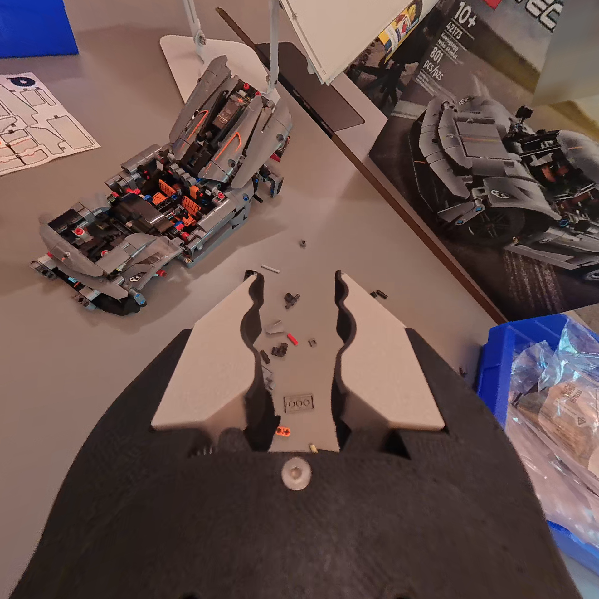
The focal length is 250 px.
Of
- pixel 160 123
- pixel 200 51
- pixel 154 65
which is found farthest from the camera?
pixel 200 51

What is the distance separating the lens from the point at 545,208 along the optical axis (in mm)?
303

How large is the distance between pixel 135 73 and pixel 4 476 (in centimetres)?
51.8

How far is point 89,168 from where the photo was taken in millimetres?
304

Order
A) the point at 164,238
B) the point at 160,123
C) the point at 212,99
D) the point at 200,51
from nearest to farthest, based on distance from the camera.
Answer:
the point at 164,238, the point at 212,99, the point at 160,123, the point at 200,51

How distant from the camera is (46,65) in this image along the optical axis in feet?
1.129

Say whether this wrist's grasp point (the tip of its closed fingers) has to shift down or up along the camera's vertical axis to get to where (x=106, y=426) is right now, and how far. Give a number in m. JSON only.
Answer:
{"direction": "down", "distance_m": 0.046}

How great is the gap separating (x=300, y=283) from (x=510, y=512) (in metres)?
0.286

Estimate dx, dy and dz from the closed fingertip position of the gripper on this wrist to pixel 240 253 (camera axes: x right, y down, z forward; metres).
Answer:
(-0.075, -0.043, 0.164)

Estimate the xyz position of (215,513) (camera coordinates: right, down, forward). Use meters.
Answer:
(-0.015, 0.037, 0.044)

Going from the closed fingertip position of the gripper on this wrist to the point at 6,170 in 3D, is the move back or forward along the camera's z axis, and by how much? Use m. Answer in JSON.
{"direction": "forward", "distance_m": 0.123}

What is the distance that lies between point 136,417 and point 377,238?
387mm

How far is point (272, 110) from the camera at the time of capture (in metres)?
0.277

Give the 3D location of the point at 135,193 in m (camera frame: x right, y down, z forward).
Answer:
(-0.177, -0.115, 0.272)

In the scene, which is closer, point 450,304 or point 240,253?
point 240,253

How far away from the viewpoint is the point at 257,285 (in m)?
0.123

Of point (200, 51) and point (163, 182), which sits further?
point (200, 51)

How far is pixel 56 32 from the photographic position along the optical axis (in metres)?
0.336

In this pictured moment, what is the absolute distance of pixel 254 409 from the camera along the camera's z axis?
0.240 feet

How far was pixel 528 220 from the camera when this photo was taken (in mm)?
321

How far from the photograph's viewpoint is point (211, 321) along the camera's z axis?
9.5cm

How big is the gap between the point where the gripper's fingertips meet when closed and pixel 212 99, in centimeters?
25.3

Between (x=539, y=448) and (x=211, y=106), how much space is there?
0.505 m

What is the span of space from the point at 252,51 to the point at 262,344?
0.568m

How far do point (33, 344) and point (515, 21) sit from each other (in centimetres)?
56.5

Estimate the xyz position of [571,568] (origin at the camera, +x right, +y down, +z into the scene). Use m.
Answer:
(0.300, 0.297, 0.277)
